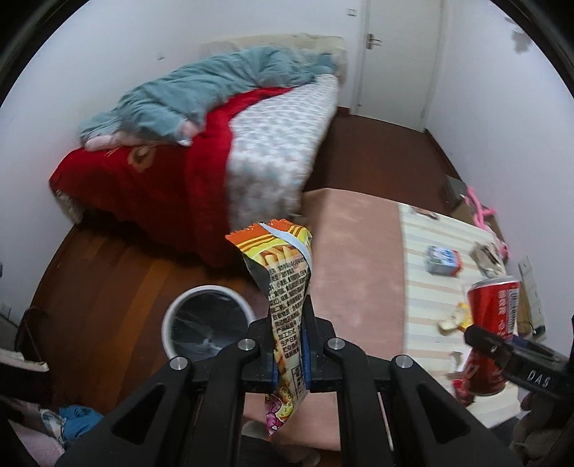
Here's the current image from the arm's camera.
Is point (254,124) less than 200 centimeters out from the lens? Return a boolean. true
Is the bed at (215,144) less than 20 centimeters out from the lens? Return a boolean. false
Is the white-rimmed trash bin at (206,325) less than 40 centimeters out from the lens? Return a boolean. false
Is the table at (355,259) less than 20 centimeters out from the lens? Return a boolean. false
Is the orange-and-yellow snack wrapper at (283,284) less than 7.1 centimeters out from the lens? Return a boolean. false
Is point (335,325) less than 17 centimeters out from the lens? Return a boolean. false
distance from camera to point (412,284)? 39.3 centimeters
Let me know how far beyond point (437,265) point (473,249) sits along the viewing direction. 5.9 centimeters
